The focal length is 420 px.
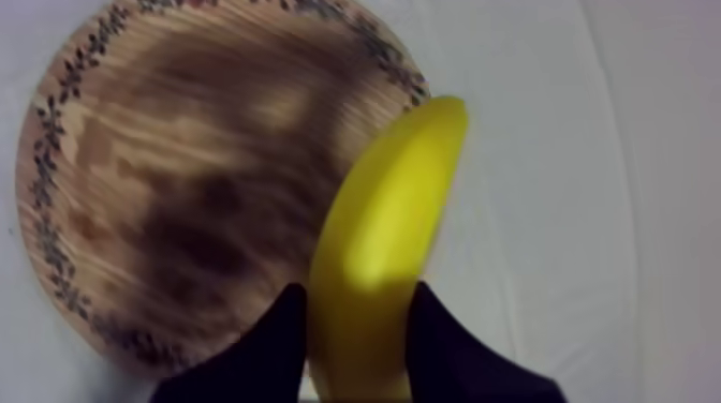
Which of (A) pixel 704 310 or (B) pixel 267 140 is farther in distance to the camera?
(A) pixel 704 310

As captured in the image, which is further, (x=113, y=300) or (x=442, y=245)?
(x=442, y=245)

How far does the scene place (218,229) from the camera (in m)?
0.26

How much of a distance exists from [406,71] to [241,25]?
4.68 inches

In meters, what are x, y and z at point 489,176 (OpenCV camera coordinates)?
(0.095, -0.022, 0.329)

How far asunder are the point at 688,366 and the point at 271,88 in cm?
55.3

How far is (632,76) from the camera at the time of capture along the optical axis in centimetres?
35.2

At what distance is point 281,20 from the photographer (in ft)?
0.84

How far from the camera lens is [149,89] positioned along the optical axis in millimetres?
236

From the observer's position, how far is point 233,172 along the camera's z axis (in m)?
0.26

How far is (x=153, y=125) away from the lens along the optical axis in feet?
0.79

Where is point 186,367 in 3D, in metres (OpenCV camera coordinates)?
(-0.128, 0.113, 0.251)

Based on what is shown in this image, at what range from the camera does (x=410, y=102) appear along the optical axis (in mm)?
290

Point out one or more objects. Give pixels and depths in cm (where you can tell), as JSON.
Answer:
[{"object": "banana", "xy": [392, 204]}, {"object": "board", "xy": [193, 172], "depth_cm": 25.2}]

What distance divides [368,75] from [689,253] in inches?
15.16

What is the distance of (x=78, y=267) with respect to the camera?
22.3cm

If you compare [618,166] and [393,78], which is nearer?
[393,78]

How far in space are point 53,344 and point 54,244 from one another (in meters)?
0.08
